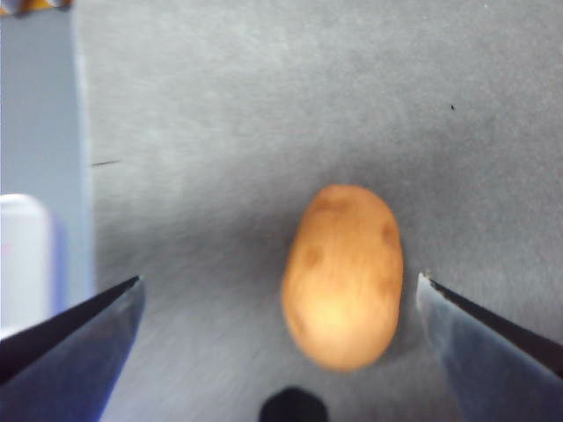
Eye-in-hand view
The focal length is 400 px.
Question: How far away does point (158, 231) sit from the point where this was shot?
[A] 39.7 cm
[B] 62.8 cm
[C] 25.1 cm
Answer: C

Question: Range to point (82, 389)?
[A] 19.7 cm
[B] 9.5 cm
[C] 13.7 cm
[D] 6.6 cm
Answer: B

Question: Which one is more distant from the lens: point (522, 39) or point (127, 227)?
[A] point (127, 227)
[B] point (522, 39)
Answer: B

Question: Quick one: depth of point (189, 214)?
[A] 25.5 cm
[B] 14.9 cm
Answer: A

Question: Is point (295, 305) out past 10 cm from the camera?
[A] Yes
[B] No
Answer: A

